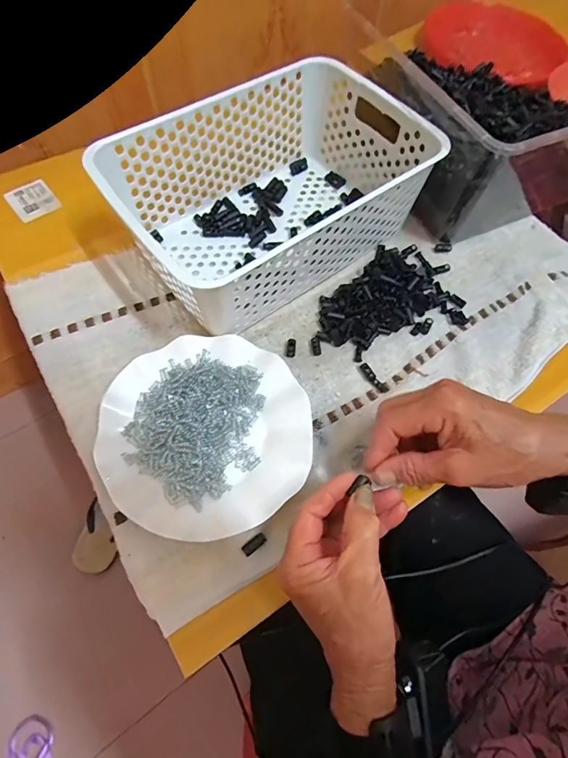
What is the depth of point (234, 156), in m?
0.384
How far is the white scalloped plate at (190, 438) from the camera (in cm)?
37.0
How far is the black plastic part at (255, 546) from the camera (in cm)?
33.7
